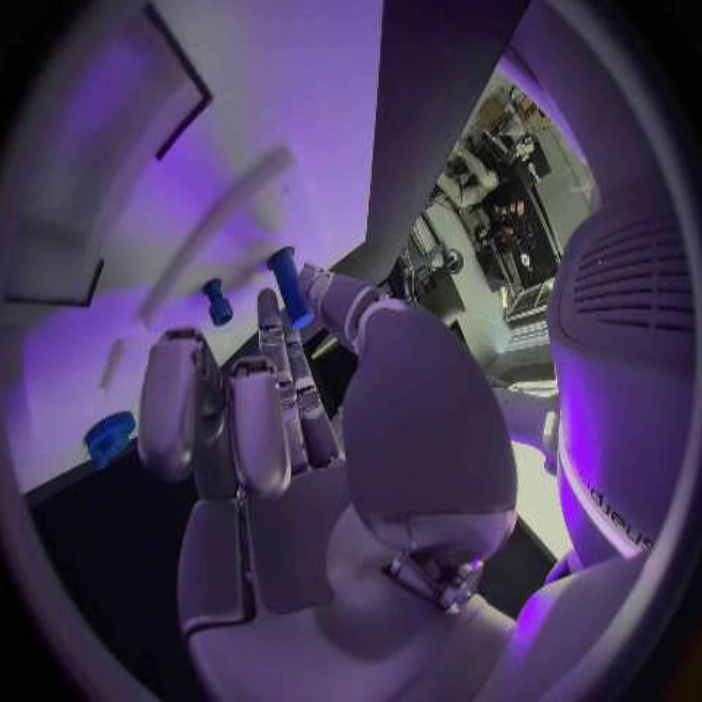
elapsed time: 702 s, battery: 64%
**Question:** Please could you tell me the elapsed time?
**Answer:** 702 s

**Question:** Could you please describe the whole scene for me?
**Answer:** A robot hand with pale, jointed fingers reaches toward a light surface, with a few blue parts nearby. Purple light tints much of the view, and a cluttered room is visible in the background at the upper right. The picture has a dark, rounded border.

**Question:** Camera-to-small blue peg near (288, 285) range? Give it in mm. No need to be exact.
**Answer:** 122

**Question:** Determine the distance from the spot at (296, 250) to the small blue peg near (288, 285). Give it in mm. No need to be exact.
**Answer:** 39

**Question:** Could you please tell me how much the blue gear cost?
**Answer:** I can't tell the gear's price from a photo.

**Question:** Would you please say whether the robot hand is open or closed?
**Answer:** It looks partly open.

